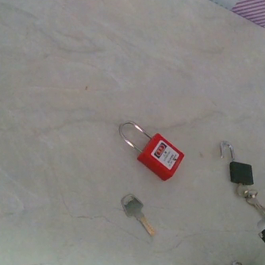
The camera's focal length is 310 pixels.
<question>sideways move needed to align with the small black padlock at column 239, row 172? In inches, please. Use a full sentence.</question>
<answer>Compared with the fingertips, the small black padlock at column 239, row 172 sits off to the side by 6.0 inches right.</answer>
<question>How deep is the small black padlock at column 239, row 172 relative to the fingertips, in the gripper's pointing direction? In inches, please. Use a full sentence.</question>
<answer>The approach-axis offset between the TCP and the small black padlock at column 239, row 172 is 11.7 inches.</answer>
